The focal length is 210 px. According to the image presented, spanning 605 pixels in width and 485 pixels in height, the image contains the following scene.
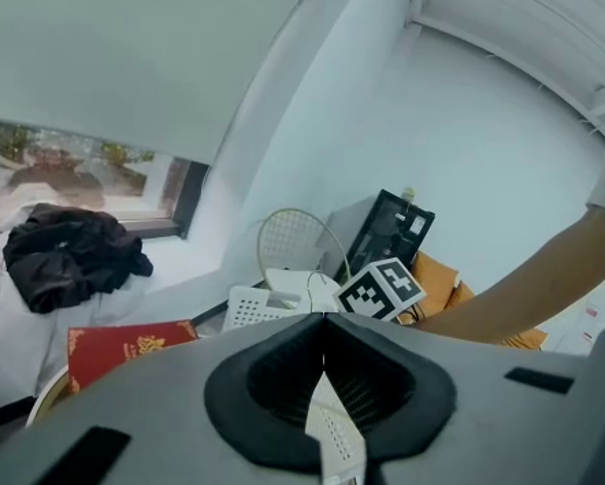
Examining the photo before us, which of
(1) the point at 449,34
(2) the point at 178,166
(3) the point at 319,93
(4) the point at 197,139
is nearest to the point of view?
(4) the point at 197,139

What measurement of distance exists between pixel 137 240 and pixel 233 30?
777mm

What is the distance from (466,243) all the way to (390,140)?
104.7cm

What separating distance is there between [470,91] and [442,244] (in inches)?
53.05

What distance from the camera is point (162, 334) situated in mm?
401

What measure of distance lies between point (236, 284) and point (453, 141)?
1874mm

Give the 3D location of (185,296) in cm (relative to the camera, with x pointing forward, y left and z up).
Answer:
(78.3, 46.7, -22.5)

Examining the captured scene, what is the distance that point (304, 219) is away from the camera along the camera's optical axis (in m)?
1.561

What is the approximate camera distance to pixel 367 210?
161.2 centimetres

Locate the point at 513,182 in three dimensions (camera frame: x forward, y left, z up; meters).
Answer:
(1.143, -1.713, 0.423)

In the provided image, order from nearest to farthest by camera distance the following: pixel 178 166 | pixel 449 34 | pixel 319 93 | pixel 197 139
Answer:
1. pixel 197 139
2. pixel 319 93
3. pixel 178 166
4. pixel 449 34

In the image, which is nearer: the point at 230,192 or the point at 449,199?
the point at 230,192

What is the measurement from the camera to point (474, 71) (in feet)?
3.452

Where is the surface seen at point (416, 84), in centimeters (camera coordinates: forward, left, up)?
(126.5, -95.0, 130.9)

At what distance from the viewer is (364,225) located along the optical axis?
1267 mm

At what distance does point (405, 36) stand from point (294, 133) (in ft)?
5.512

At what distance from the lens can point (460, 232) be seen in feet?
4.541

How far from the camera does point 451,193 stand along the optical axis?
1.359 meters

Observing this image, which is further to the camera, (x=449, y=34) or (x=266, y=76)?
(x=449, y=34)

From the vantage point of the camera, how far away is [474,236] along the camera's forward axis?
1348mm

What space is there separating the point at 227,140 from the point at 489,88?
6.882ft

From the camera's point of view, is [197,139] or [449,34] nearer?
[197,139]

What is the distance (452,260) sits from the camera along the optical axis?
4.742 ft
